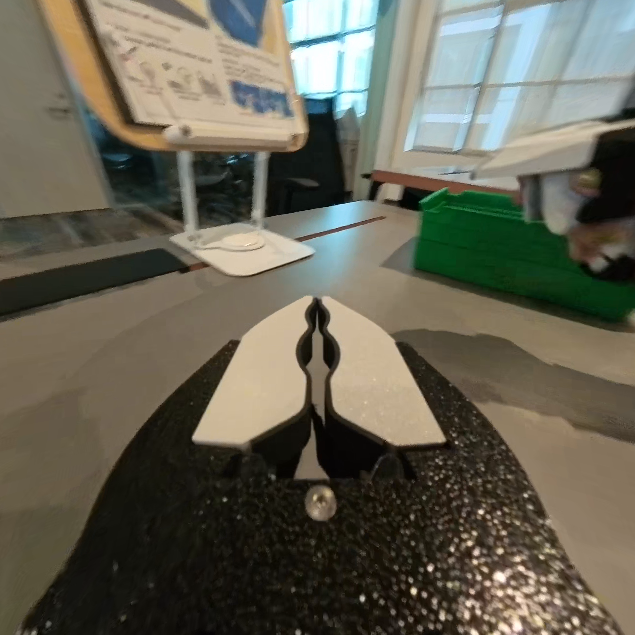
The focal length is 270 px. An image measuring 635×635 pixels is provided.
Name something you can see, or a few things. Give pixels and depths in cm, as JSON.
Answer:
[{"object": "white stand", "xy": [240, 245], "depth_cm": 45.0}, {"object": "green bin", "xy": [498, 261], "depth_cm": 37.0}, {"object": "grey table", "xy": [343, 281], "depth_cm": 38.5}, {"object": "black strip", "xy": [86, 275], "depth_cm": 35.1}]

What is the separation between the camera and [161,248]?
0.44 metres

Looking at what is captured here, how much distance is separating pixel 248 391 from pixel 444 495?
0.05 meters

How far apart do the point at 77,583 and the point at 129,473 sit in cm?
1.7

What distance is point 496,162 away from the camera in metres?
0.17

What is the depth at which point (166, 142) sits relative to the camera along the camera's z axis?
0.30m

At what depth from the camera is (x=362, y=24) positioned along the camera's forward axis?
357.2cm

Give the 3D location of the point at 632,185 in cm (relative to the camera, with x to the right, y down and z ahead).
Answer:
(17.8, -7.4, 15.0)

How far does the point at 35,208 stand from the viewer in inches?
103.49

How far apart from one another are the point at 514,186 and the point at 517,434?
745mm

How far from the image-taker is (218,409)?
2.81 inches

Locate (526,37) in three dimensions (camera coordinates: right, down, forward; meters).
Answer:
(2.207, -2.963, 2.820)

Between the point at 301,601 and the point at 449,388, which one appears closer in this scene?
the point at 301,601

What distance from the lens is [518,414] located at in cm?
21.1

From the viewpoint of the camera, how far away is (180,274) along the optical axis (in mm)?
379

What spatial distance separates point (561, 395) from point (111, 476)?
0.31 m

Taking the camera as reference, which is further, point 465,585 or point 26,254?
point 26,254

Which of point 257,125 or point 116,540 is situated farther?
point 257,125
